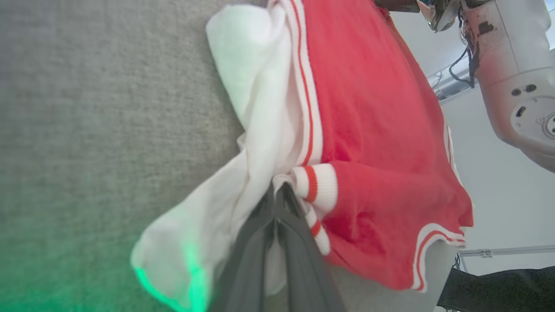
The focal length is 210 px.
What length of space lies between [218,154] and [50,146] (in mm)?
47

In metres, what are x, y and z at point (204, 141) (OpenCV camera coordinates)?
(-0.026, -0.004, 0.078)

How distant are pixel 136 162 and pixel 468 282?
1.012m

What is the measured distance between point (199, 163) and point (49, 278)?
0.047 metres

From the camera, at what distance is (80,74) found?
0.187 feet

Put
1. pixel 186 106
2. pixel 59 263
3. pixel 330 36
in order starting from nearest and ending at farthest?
pixel 59 263
pixel 186 106
pixel 330 36

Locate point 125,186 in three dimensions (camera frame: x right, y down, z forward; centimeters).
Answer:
(-4.2, 1.0, 5.9)

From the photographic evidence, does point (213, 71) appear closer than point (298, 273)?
No

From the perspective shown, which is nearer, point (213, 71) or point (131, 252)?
point (131, 252)

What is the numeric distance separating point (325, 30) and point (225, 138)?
0.104 metres

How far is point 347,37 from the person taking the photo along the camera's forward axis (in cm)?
15.9

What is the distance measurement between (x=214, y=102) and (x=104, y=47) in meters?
0.037

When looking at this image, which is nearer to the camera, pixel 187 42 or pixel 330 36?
pixel 187 42

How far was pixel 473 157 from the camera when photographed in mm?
1101

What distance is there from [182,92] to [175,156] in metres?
0.022

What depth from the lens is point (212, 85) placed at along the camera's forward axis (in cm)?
8.3

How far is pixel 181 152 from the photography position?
7.2 cm

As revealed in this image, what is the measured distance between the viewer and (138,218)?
61 mm

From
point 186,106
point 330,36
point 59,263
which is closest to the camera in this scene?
point 59,263

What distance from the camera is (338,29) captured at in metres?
0.152

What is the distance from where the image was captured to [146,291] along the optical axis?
61 mm

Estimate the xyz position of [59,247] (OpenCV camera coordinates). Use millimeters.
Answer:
(-52, 23, 48)

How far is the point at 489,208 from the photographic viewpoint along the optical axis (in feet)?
3.392
